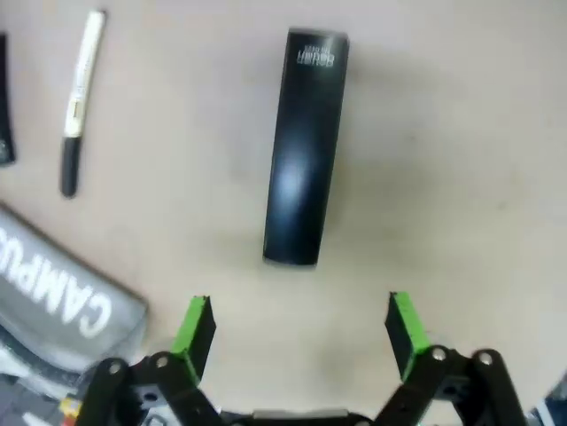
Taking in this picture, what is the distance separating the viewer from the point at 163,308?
0.249 meters

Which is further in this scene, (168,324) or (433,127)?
(168,324)

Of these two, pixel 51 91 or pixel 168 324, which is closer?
pixel 51 91

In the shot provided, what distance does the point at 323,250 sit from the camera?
210 mm

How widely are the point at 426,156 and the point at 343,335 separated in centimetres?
14.9

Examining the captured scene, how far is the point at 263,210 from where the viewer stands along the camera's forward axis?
20.4 centimetres

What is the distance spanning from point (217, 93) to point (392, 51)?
10.6 cm

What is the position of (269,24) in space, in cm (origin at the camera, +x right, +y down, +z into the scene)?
(-0.8, -11.1, 16.0)

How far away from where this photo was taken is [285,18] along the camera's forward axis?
157 millimetres

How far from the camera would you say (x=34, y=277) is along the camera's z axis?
21.5cm

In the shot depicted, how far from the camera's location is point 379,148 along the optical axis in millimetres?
180

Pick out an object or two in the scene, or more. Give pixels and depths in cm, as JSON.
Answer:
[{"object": "grey pouch", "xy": [63, 301], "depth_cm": 21.7}, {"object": "worktop", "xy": [461, 177], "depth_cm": 18.0}, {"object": "black stapler", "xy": [306, 147], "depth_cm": 14.4}, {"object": "marker pen", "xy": [78, 98], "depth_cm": 17.9}]

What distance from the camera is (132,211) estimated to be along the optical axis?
0.708ft

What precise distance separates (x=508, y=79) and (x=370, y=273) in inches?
6.34

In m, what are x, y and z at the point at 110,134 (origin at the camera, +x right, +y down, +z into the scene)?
(-0.121, -0.059, 0.195)

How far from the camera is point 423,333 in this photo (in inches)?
4.01

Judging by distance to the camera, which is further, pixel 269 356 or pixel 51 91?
pixel 269 356

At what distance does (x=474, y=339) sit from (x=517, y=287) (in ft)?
0.196
